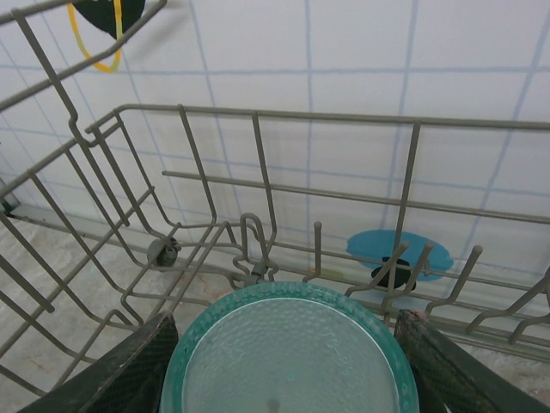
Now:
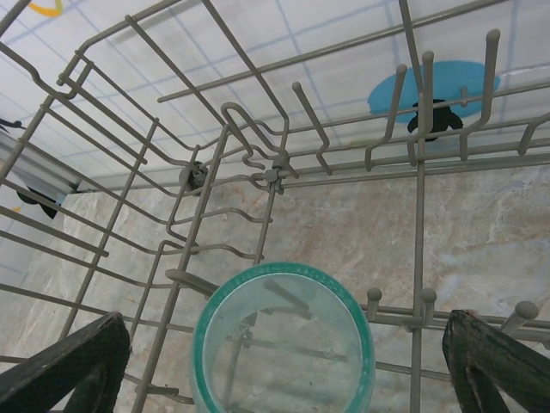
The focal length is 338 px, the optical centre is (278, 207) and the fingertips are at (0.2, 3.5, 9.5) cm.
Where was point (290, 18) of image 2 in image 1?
[313, 159]
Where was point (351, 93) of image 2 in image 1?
[336, 230]
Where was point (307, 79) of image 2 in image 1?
[305, 206]
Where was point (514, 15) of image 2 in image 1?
[475, 224]
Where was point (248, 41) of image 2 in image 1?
[271, 160]
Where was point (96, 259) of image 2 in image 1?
[38, 312]
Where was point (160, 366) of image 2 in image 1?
out of view
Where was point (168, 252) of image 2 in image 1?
[114, 324]
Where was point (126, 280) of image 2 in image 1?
[57, 343]
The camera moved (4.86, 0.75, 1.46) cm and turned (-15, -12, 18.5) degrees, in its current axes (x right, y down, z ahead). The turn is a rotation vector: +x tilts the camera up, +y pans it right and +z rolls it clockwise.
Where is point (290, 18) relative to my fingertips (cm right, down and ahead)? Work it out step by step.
In image 1: (313, 159)
Lens distortion: small
Corrected for the turn = (313, 159) rotated by (15, 12, -18.5) degrees = (357, 38)
Disparity in x = 357 - 290 = 67 px
Pixels from centre = 357 - 278 = 79 px
Depth = (focal length × move right - pixels from centre × move ahead) / disparity = (338 × 4.86 - 79 × 1.46) / 67 = (1642.68 - 115.34) / 67 = 1527.34 / 67 = 22.8 cm
Right of the camera = (x - centre x) × depth / focal length = (290 - 278) × 22.8 / 338 = 0.8 cm
Down from the camera = (y - centre y) × depth / focal length = (18 - 207) × 22.8 / 338 = -12.7 cm
From the fingertips = (right, down, depth) - fingertips = (0.8, -12.7, 22.8) - (0.2, 3.5, 9.5) = (0.6, -16.2, 13.3) cm
Between the fingers? no
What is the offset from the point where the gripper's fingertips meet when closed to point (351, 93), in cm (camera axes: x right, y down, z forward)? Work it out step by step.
In image 1: (336, 230)
Lens distortion: small
Corrected for the turn = (336, 230) rotated by (15, 12, -18.5) degrees = (404, 107)
Disparity in x = 404 - 351 = 53 px
Pixels from centre = 404 - 278 = 126 px
Depth = (focal length × move right - pixels from centre × move ahead) / disparity = (338 × 4.86 - 126 × 1.46) / 53 = (1642.68 - 183.96) / 53 = 1458.72 / 53 = 27.5 cm
Right of the camera = (x - centre x) × depth / focal length = (351 - 278) × 27.5 / 338 = 5.9 cm
Down from the camera = (y - centre y) × depth / focal length = (93 - 207) × 27.5 / 338 = -9.3 cm
From the fingertips = (right, down, depth) - fingertips = (5.9, -9.3, 27.5) - (0.2, 3.5, 9.5) = (5.7, -12.8, 18.0) cm
Between the fingers? no
